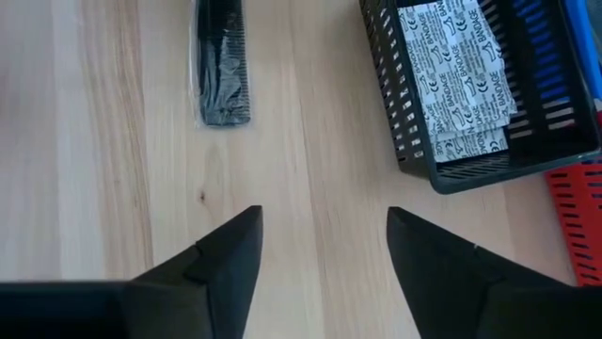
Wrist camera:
Depth reading at the spot at [589, 180]? I need it in cm.
19.0

How far from the camera would you say the spot at [240, 104] is? I need it in cm.
19.0

What's the range from the camera to the spot at [433, 130]? I need it in cm.
19.7

